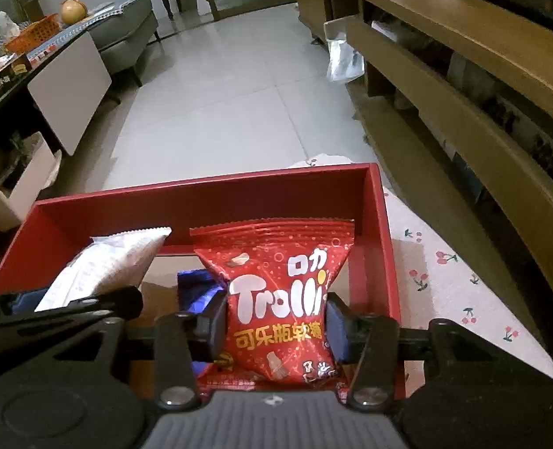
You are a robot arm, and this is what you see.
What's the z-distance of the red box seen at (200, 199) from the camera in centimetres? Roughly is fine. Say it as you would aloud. Twenty-one centimetres
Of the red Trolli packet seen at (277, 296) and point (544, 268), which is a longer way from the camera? Point (544, 268)
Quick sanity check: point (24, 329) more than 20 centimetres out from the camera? Nope
